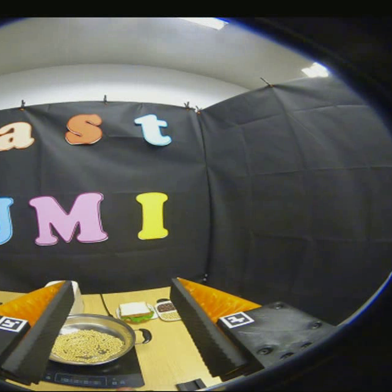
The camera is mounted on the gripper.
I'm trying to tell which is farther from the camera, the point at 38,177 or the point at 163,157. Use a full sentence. Of the point at 38,177 and the point at 163,157, the one farther from the camera is the point at 163,157.
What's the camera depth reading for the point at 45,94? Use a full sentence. The z-distance from the camera to the point at 45,94 is 71.4 cm.
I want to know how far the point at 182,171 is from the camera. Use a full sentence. The distance from the camera to the point at 182,171 comes out to 104.1 cm.
